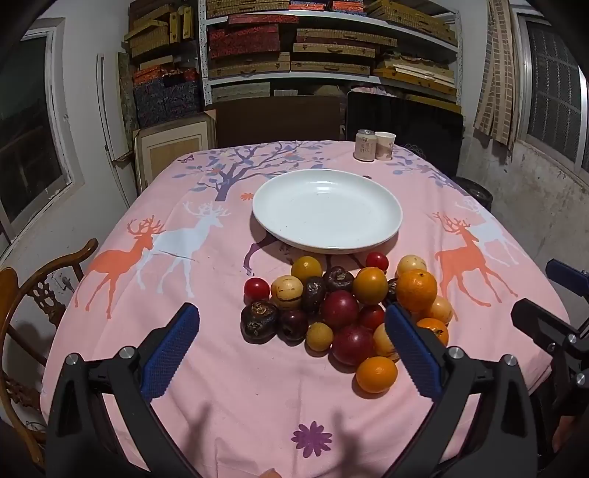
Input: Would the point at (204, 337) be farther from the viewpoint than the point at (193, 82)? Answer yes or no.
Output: No.
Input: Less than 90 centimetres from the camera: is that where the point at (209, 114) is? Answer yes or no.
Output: No.
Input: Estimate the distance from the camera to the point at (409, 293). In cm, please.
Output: 19.9 centimetres.
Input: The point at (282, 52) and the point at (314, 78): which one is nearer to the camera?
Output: The point at (282, 52).
